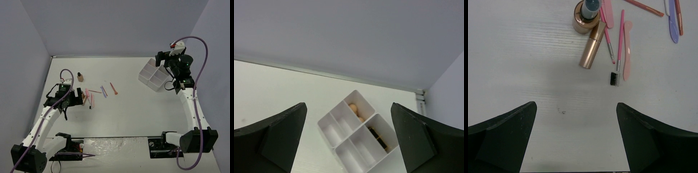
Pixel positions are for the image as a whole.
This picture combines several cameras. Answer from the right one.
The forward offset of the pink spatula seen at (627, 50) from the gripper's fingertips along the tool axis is 134 millimeters.
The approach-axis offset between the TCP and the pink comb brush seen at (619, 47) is 135 millimeters.
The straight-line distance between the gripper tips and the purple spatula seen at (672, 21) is 242 millimeters.
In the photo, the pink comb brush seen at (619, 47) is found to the right of the gripper.
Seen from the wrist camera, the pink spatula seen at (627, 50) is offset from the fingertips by 89 millimeters right.
